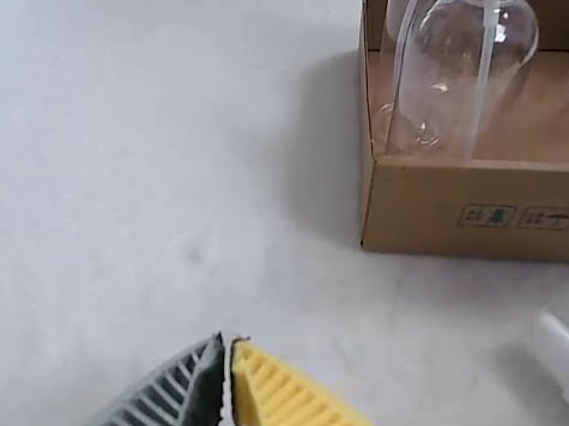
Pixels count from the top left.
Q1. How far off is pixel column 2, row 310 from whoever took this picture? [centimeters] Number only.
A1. 21.3

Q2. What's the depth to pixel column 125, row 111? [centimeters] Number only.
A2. 29.0

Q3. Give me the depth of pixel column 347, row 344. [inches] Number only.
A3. 8.0

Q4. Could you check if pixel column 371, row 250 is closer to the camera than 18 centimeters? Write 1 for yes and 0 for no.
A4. 0

